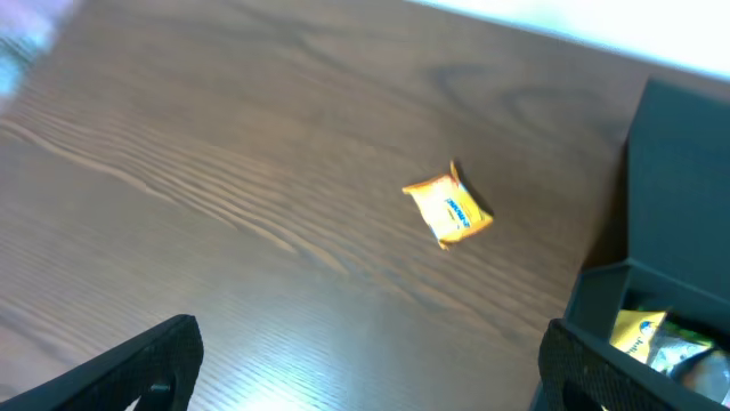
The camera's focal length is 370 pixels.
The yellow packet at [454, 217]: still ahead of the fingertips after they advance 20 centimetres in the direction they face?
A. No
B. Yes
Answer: B
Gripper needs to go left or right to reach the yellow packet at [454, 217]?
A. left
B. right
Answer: B
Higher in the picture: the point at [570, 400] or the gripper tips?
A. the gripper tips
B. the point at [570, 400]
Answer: A
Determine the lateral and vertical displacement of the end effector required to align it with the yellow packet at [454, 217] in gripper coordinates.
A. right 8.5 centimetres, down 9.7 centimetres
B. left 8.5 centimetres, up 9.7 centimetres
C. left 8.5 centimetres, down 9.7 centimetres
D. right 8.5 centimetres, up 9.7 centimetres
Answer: A
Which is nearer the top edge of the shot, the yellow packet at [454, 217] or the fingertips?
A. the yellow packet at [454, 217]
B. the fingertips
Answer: A
